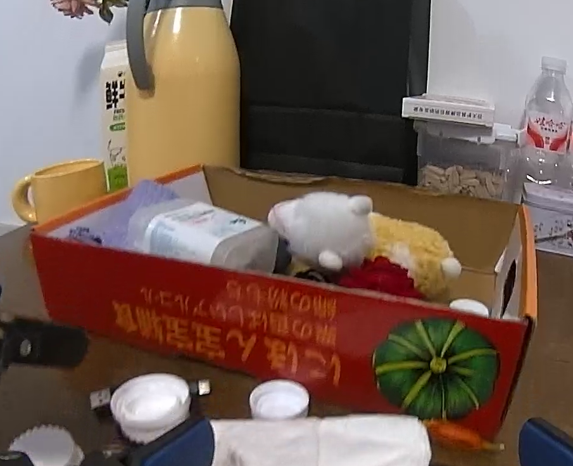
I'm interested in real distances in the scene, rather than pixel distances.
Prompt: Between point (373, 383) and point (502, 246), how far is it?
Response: approx. 23.0cm

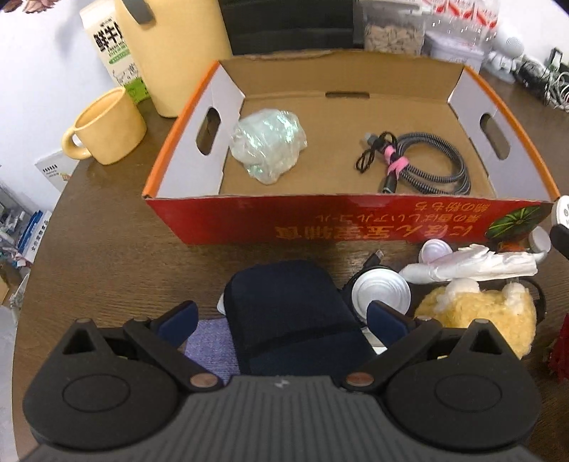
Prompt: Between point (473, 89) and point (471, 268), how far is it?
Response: approx. 25.8cm

